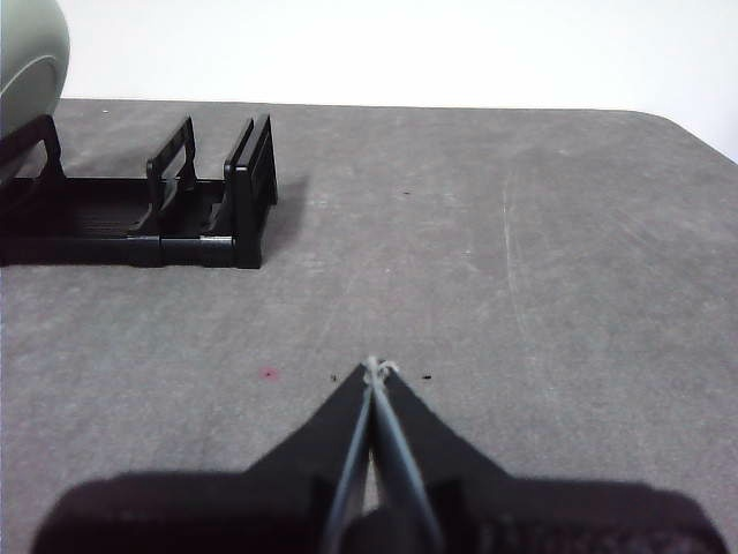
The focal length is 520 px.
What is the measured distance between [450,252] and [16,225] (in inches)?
13.02

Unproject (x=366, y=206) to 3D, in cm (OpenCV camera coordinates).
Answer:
(-1.1, -6.3, 47.0)

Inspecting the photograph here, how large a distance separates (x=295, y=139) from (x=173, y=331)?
0.352 metres

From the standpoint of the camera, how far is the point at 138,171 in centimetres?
51.8

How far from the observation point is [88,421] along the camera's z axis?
0.258 m

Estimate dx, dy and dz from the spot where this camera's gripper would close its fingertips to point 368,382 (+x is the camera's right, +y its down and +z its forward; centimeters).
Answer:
(-0.2, -0.2, -1.9)

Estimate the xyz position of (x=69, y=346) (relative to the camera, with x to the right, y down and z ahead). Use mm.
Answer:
(-179, 41, 303)

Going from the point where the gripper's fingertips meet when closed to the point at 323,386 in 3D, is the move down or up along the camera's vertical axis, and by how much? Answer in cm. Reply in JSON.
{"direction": "down", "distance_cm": 3.5}

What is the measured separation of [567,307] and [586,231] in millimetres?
117

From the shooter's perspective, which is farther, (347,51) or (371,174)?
(347,51)

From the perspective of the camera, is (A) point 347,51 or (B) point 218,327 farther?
(A) point 347,51

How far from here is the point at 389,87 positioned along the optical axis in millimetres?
717

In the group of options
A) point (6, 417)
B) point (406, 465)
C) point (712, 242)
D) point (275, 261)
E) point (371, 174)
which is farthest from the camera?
point (371, 174)

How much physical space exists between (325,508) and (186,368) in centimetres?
24.4

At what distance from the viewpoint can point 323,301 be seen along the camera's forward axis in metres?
0.348

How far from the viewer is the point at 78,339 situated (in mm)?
308

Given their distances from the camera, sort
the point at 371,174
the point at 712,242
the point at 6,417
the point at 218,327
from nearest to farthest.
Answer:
the point at 6,417 < the point at 218,327 < the point at 712,242 < the point at 371,174

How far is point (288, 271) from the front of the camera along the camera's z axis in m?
0.377

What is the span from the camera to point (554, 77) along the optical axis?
0.704m

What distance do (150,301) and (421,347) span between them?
180mm

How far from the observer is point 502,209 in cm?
47.0

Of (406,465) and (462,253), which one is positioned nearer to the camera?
(406,465)

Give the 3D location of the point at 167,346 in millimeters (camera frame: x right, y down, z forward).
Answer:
(-123, 42, 305)

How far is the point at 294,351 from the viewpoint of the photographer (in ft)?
1.005

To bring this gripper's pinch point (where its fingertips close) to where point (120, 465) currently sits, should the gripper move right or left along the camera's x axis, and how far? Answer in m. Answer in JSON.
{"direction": "left", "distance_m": 0.118}

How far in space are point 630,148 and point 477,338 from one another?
0.418 m

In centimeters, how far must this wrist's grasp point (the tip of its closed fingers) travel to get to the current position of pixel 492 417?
15.5
